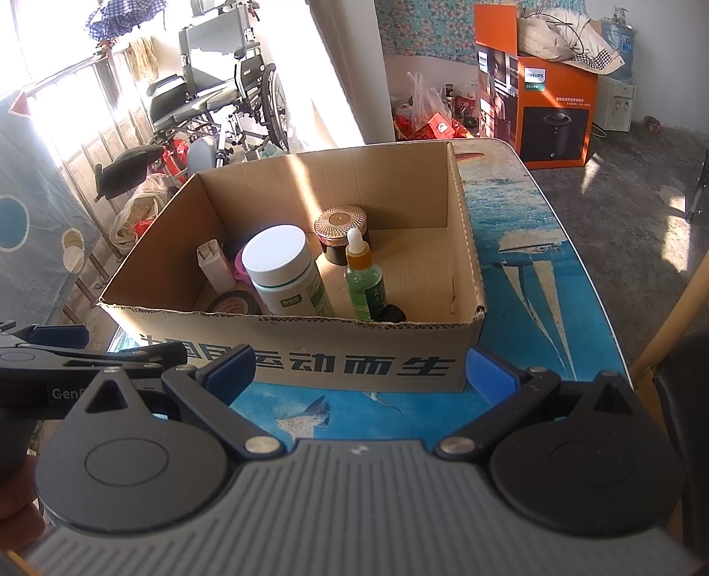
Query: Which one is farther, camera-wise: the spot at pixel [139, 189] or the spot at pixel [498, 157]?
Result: The spot at pixel [139, 189] sits farther back.
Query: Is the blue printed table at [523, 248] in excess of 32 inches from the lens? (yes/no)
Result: No.
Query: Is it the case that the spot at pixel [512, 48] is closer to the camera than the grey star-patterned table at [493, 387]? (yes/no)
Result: The camera can't see the grey star-patterned table from here.
